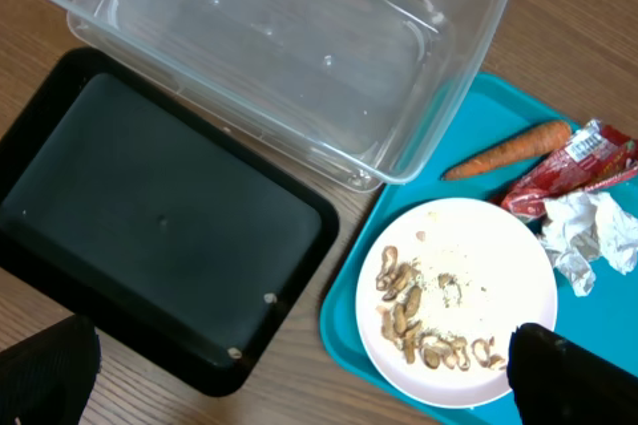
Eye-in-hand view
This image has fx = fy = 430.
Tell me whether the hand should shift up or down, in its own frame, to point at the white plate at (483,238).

Down

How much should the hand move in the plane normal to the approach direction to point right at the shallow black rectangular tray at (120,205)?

16.3 centimetres to the left, 11.0 centimetres down

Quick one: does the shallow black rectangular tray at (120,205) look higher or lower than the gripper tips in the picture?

Higher

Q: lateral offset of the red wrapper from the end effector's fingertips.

27.5 centimetres to the right

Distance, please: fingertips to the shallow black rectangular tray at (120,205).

32.9 centimetres

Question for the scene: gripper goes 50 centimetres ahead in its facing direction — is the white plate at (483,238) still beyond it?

No

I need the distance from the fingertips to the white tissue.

38.2 centimetres

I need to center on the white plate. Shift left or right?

Right

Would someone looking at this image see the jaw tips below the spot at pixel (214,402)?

No

